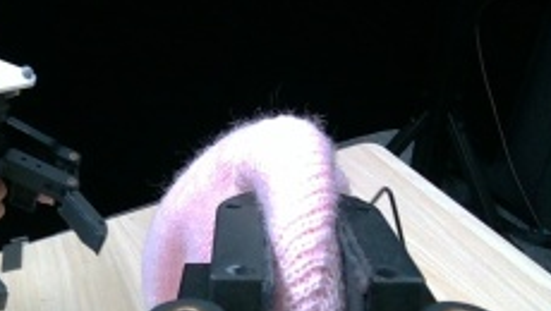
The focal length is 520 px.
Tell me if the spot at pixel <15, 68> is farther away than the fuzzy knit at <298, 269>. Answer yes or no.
Yes

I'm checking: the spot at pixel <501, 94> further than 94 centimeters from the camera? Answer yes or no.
Yes

